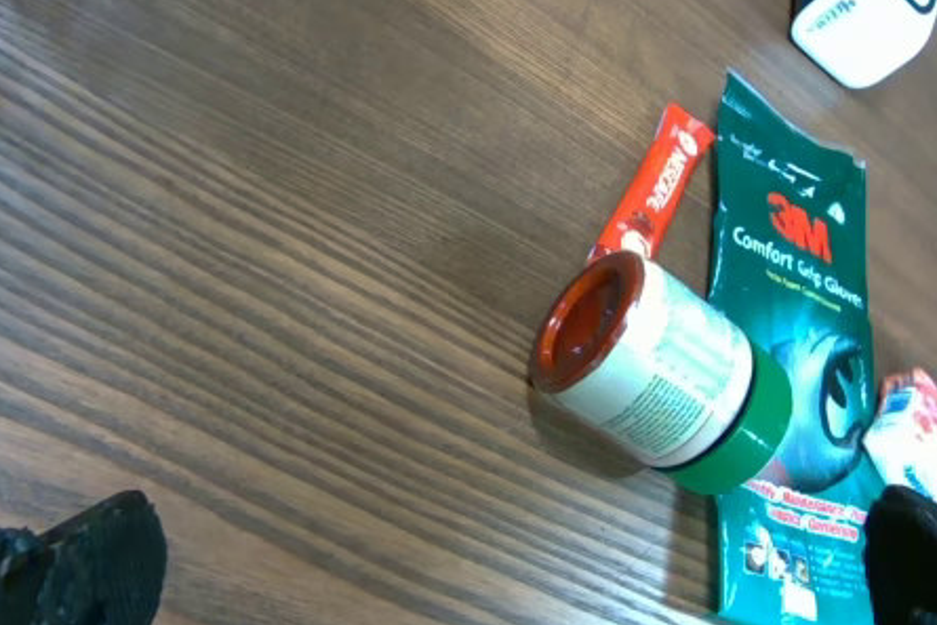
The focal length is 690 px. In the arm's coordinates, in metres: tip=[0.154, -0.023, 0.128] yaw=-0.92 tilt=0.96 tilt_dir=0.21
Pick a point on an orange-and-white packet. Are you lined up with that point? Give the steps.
Orange-and-white packet: at (634, 232)
Spot straight below the gripper: (269, 538)
Gap right in the picture ≈ 0.147 m
Gap up in the picture ≈ 0.140 m
Picture right, in the arm's axes = (cos(yaw), sin(yaw)) = (cos(-0.92), sin(-0.92)) = (0.606, -0.796)
Picture up, in the arm's axes = (-sin(yaw), cos(yaw)) = (0.796, 0.606)
Move = gap right × picture right + gap up × picture up = 0.147 × (0.606, -0.796) + 0.140 × (0.796, 0.606) = (0.201, -0.032) m
New position = tip + move = (0.154, -0.023) + (0.201, -0.032) = (0.355, -0.055) m
Length of the move = √(0.201² + (-0.032)²) = 0.204 m
Lined up (within 0.02 m)? 0.204 ≥ 0.02, so no
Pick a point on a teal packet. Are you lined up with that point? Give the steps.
Teal packet: at (790, 224)
Spot straight below the gripper: (269, 538)
Gap right in the picture ≈ 0.262 m
Gap up in the picture ≈ 0.174 m
Picture right, in the arm's axes = (cos(yaw), sin(yaw)) = (cos(-0.92), sin(-0.92)) = (0.606, -0.796)
Picture up, in the arm's axes = (-sin(yaw), cos(yaw)) = (0.796, 0.606)
Move = gap right × picture right + gap up × picture up = 0.262 × (0.606, -0.796) + 0.174 × (0.796, 0.606) = (0.297, -0.103) m
New position = tip + move = (0.154, -0.023) + (0.297, -0.103) = (0.451, -0.126) m
Length of the move = √(0.297² + (-0.103)²) = 0.314 m
Lined up (within 0.02 m)? 0.314 ≥ 0.02, so no
